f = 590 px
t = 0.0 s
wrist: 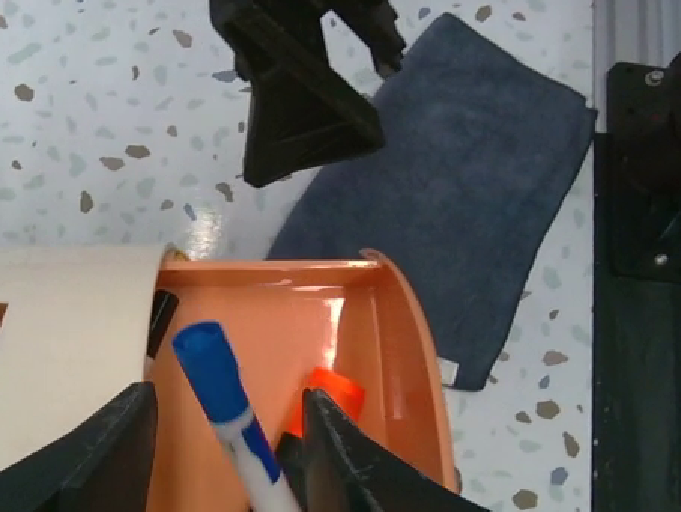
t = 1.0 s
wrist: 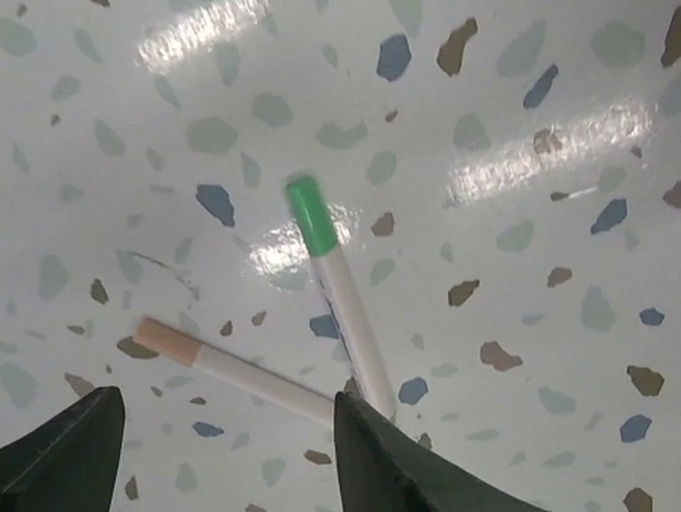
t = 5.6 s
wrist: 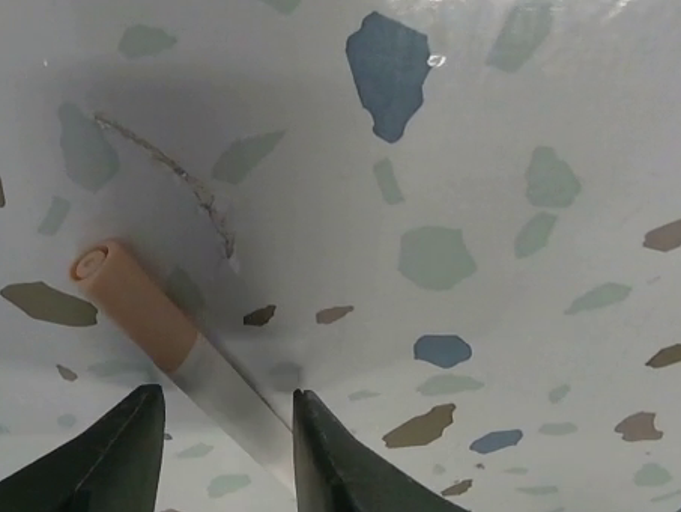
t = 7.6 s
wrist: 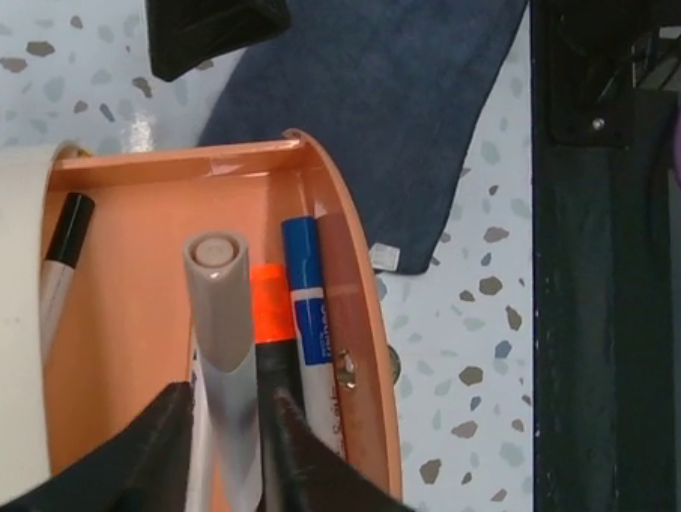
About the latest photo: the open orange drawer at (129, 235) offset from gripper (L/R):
5 cm left
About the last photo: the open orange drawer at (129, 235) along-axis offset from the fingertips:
11 cm
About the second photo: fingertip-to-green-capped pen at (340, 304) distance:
12 cm
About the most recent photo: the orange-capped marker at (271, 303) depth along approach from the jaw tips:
8 cm
